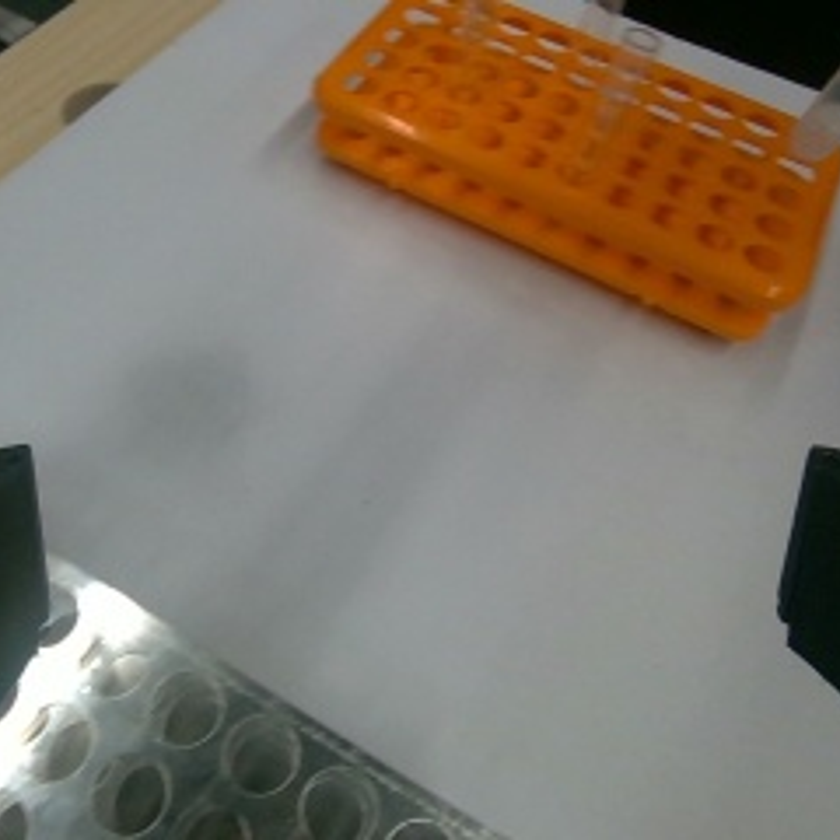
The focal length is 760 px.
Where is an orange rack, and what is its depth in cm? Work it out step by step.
Pixel: (680, 218)
Edge pixels: (349, 46), (816, 253)
Span in the image = √((816 − 349)² + (253 − 46)²) = 511 px
Physical span ≈ 23.9 cm
Depth = focal length × physical span / span in the image = 760 × 23.9 / 511 = 35.5 cm
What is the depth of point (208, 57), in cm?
44.1
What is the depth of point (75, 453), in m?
0.311
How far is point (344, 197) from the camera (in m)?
0.393
